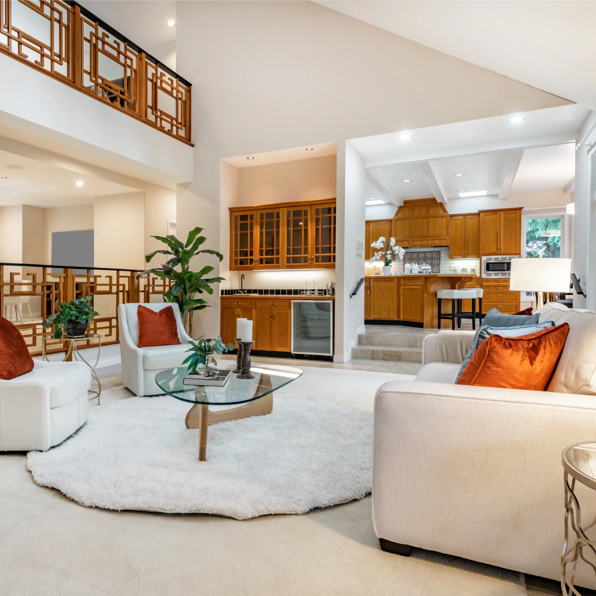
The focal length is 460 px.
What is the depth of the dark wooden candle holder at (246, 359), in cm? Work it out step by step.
Edges: (245, 340), (245, 379)
Physical span: about 25.1 cm
Apparent span = 379 - 340 = 39 px
Distance from the camera = focal length * physical span / apparent span = 460 * 25.1 / 39 = 296.1 cm
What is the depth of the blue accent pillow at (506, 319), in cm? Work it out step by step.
Edges: (484, 317), (538, 320)
Physical span: about 37.2 cm
Apparent span = sqrt((538 - 484)^2 + (320 - 317)^2) = 54 px
Distance from the camera = focal length * physical span / apparent span = 460 * 37.2 / 54 = 316.9 cm
